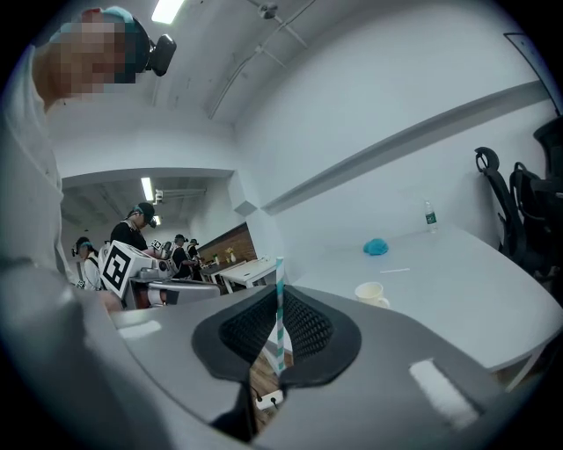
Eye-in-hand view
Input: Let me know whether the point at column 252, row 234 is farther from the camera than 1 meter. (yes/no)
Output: yes
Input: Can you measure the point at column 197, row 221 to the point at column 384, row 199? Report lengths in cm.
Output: 515 centimeters
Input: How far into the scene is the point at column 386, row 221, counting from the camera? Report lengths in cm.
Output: 97 centimeters
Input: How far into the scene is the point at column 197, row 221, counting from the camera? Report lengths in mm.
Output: 4314 millimeters
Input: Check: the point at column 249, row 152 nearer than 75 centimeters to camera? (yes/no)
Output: no
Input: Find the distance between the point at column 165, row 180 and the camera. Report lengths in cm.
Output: 296 centimeters
